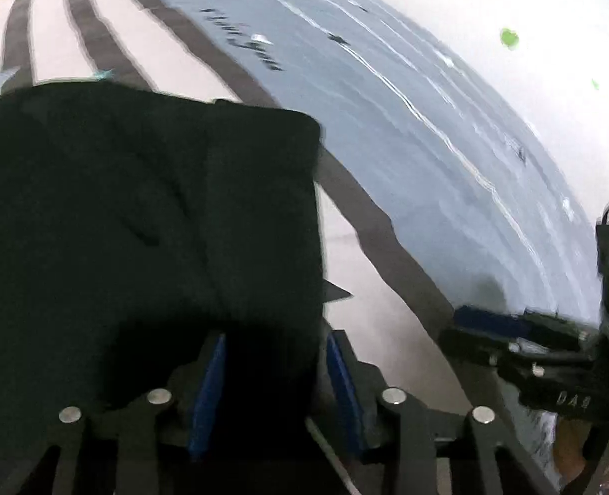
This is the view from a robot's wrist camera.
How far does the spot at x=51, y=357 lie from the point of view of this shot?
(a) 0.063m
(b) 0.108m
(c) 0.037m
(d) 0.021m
b

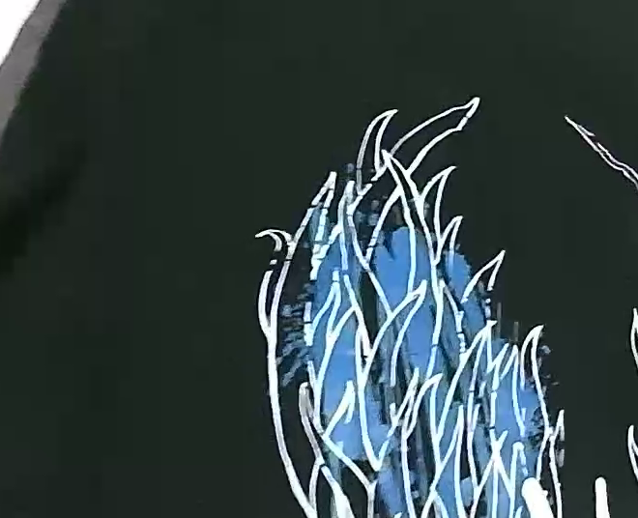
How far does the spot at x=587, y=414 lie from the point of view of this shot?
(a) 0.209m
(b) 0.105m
a

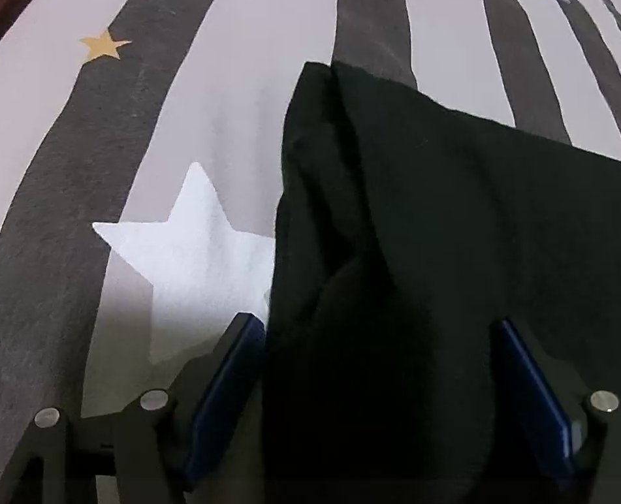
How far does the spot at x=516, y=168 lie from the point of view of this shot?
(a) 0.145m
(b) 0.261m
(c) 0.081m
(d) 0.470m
a

